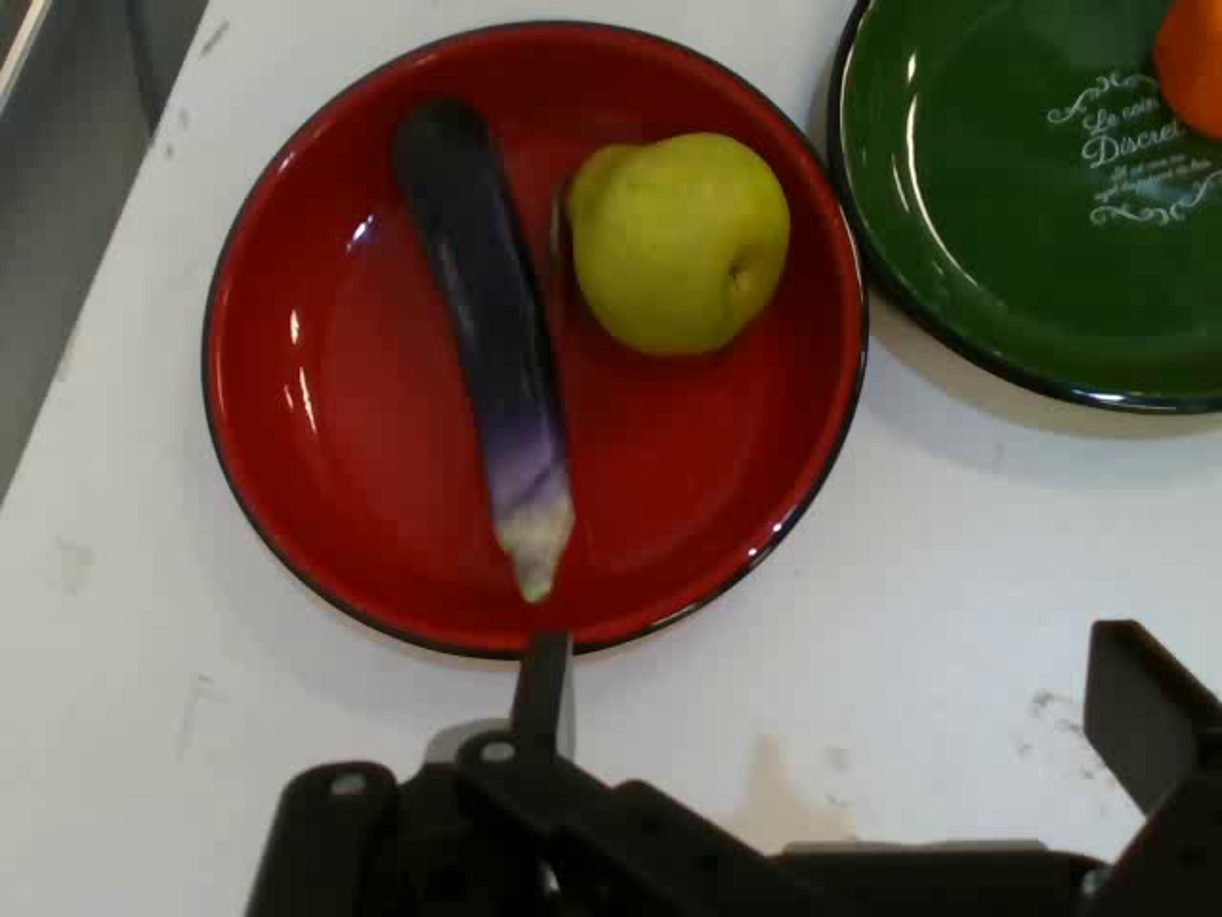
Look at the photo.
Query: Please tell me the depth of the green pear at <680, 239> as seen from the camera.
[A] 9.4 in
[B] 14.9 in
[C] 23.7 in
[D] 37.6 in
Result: [B]
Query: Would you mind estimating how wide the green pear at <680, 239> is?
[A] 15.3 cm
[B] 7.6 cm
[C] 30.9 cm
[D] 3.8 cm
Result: [B]
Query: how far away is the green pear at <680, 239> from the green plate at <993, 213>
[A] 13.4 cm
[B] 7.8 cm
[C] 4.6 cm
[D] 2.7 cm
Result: [A]
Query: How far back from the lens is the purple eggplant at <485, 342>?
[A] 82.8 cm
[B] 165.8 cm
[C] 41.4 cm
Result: [C]
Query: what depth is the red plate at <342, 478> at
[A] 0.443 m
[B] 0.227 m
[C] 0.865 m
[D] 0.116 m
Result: [A]
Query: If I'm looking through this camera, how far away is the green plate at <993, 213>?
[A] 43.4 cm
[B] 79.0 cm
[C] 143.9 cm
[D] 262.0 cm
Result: [A]
